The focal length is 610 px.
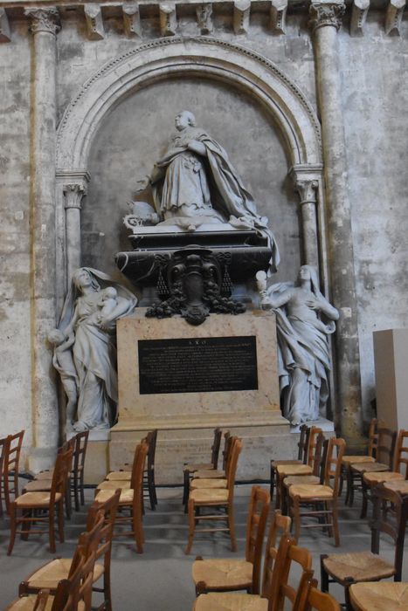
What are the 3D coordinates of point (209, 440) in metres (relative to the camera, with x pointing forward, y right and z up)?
(7.55, 0.07, -1.68)

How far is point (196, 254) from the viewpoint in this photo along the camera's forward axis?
823 centimetres

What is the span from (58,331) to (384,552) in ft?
17.1

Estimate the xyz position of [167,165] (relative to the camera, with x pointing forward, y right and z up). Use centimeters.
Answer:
(933, -56, 215)

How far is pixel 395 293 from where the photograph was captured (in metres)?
9.27

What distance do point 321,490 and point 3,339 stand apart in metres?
5.60

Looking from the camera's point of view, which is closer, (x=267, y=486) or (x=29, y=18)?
(x=267, y=486)

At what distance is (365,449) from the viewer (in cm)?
842

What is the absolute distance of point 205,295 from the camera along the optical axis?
26.9 ft

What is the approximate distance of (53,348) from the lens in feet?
28.5

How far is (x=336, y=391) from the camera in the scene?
9.00 m

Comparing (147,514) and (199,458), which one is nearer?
(147,514)

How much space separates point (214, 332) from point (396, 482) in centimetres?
347

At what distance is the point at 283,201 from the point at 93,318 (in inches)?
146

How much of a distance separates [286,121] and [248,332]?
374 centimetres

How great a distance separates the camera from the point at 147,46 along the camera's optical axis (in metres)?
9.68

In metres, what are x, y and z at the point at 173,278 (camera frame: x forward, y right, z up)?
(8.33, -0.42, 0.38)

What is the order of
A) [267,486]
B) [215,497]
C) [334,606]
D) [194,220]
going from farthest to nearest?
1. [194,220]
2. [267,486]
3. [215,497]
4. [334,606]

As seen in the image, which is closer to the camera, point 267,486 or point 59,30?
point 267,486

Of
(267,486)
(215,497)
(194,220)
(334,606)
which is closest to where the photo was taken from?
(334,606)

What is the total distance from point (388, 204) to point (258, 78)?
2.87 metres

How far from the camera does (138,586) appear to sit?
4.29 meters

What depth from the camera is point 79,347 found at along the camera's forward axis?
830cm
